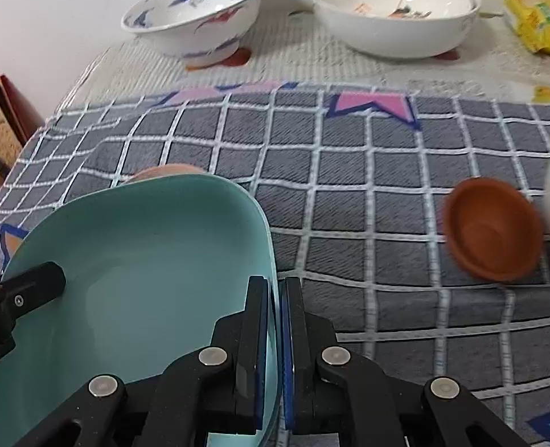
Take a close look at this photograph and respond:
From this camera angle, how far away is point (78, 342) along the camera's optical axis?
0.484 feet

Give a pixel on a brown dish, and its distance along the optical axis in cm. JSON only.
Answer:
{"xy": [492, 229], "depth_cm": 20.2}

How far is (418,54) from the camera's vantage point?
0.30 metres

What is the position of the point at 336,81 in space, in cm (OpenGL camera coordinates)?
(6.1, 14.0, -32.3)

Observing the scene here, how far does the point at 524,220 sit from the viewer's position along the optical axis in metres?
0.18

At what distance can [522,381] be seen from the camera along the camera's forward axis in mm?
152

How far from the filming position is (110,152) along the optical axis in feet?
0.96

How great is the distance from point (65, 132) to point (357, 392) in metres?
0.42

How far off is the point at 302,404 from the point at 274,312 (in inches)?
1.75

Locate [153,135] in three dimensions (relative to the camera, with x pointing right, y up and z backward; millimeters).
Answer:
(-109, 77, -293)

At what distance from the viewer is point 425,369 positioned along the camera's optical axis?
172mm

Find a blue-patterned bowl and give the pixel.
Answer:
[198, 9]

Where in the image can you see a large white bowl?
(398, 15)

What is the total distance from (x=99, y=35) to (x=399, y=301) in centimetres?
59.3

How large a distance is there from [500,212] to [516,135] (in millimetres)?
103

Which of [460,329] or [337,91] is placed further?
[337,91]

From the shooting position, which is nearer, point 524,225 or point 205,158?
point 524,225

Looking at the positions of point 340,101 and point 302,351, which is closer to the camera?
point 302,351

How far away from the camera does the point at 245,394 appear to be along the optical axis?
0.225ft

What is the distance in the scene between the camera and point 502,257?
0.19 meters
